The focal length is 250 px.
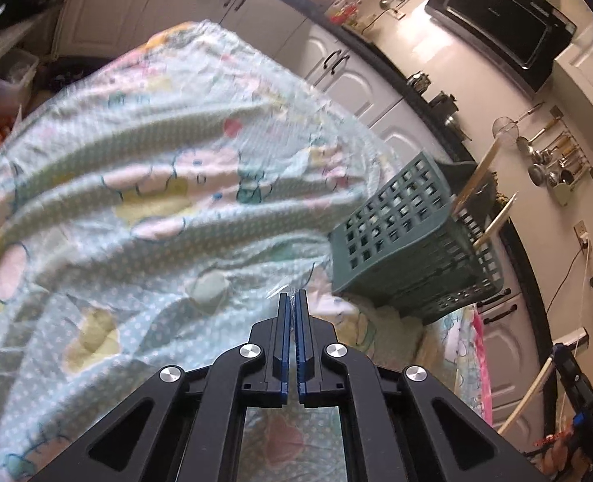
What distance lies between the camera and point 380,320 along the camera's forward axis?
0.752 feet

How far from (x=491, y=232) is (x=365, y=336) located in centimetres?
20.5

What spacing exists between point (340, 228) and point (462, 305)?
0.178m

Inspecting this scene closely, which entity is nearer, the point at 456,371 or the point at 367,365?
the point at 367,365

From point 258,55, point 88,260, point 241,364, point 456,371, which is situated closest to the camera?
point 241,364

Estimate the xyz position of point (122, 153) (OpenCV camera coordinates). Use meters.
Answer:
(-0.121, -0.061, 0.139)

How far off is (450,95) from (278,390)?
4.765 ft

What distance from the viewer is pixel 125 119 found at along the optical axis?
14.9 centimetres

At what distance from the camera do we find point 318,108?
421mm

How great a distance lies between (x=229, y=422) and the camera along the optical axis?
0.049 metres

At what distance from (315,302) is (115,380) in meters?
0.145

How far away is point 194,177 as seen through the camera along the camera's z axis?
170 mm

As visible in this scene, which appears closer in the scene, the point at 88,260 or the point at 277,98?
the point at 88,260

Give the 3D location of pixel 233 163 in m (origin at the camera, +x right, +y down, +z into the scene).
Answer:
(-0.054, -0.067, 0.208)

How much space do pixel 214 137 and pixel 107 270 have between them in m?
0.154

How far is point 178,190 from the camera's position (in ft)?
0.521

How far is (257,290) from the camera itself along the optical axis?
0.529 feet

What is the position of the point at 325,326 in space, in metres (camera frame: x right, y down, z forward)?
(0.012, 0.034, 0.097)

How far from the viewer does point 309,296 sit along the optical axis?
0.615 feet

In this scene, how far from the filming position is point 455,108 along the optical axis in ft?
3.253

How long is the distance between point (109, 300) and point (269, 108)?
11.46 inches

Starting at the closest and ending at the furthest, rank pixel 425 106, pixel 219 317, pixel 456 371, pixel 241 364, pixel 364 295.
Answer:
1. pixel 241 364
2. pixel 219 317
3. pixel 364 295
4. pixel 456 371
5. pixel 425 106
